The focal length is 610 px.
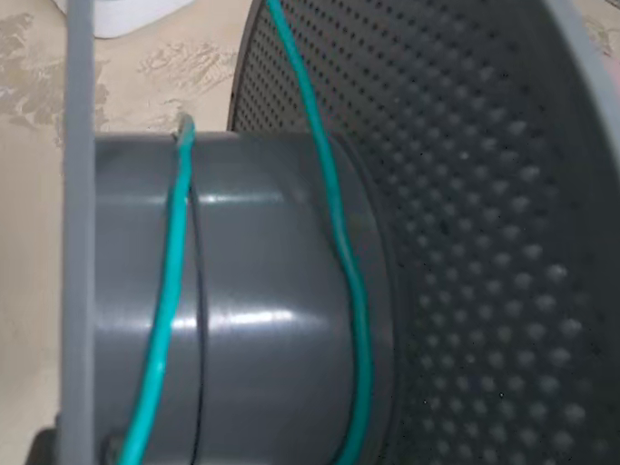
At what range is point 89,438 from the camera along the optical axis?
0.233 ft

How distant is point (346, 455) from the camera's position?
0.129m

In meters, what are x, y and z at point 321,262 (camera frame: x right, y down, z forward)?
(0.001, 0.005, 0.127)

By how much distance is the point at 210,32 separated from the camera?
546 mm

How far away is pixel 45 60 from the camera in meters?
0.479

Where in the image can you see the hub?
(253, 297)

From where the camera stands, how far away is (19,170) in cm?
42.9

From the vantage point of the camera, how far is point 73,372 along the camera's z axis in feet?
0.234

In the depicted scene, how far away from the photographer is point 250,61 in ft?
0.596

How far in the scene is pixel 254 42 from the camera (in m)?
0.177

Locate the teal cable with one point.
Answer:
(299, 65)

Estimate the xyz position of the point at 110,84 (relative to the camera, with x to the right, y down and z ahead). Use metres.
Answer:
(-0.164, -0.114, 0.488)
